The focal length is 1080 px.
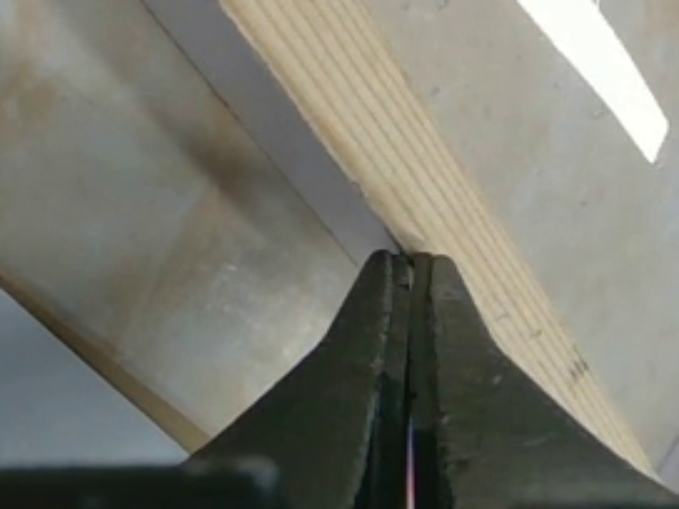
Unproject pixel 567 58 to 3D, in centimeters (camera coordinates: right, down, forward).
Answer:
(4.1, -3.5, 18.8)

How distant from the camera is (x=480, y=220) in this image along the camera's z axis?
0.15 meters

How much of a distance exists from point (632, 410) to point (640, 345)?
1.7cm

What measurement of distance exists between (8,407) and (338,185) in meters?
0.05

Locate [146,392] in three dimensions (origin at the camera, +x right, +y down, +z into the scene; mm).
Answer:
(-26, 18, 152)

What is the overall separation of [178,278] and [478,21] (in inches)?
2.48

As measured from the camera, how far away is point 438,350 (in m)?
0.10

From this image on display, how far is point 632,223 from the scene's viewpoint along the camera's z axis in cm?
22.0

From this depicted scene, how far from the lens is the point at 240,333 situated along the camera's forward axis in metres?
0.16

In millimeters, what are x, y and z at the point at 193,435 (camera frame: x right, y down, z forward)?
(-21, 26, 160)

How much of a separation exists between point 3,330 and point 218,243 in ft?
0.11

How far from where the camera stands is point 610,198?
211 mm

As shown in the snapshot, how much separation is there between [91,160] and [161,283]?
0.02 metres

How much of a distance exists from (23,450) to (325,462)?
68 mm

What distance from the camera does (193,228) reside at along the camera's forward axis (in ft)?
0.48

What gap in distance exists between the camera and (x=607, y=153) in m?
0.21

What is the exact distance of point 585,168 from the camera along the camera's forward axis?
0.20m

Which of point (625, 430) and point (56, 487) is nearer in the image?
point (56, 487)

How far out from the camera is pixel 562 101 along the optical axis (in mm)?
191
